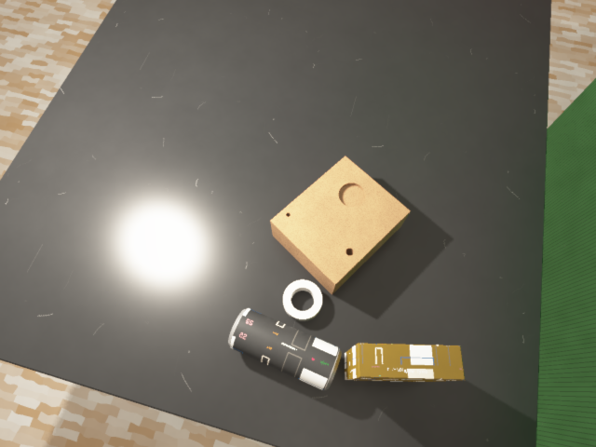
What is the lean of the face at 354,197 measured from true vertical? 90 deg
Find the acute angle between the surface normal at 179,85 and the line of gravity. 0 deg
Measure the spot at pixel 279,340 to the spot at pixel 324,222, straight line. 6 inches
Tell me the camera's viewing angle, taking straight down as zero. 23 deg
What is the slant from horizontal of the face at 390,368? 0 deg
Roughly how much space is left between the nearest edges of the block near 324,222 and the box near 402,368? 3 inches
